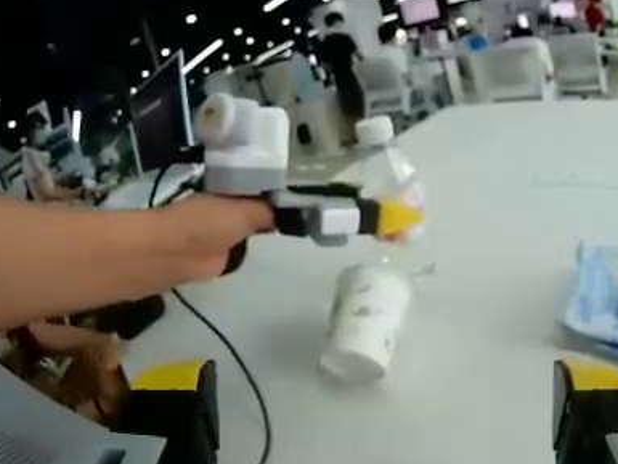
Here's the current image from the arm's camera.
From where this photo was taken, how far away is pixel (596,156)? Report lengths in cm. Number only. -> 41.8
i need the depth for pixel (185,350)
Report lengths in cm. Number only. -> 39.3
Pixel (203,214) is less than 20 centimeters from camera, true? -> No
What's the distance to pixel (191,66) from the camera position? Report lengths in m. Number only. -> 4.620
